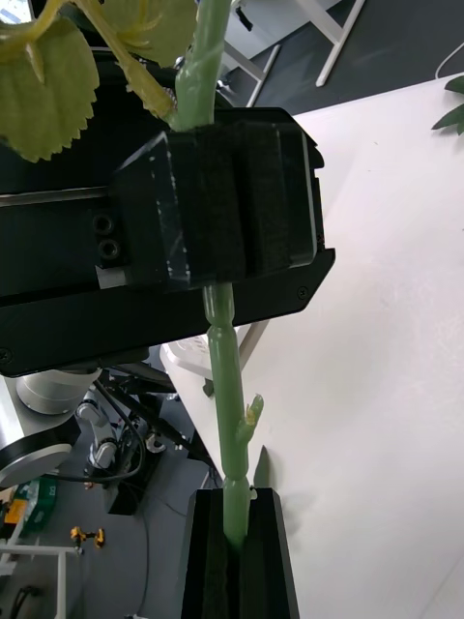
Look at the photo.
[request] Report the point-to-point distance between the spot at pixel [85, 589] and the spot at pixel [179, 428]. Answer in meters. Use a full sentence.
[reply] distance from the spot at pixel [85, 589] to the spot at pixel [179, 428] is roughly 1.8 metres
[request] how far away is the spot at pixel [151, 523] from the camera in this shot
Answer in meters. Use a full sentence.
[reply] Looking through the camera, the spot at pixel [151, 523] is about 2.3 metres away.
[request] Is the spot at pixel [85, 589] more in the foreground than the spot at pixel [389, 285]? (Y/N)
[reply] N
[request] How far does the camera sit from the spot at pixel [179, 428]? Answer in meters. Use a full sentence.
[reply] The camera sees the spot at pixel [179, 428] at a depth of 2.1 metres.
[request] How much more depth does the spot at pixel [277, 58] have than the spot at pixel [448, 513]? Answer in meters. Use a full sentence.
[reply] The spot at pixel [277, 58] is farther from the camera than the spot at pixel [448, 513] by 2.8 metres.
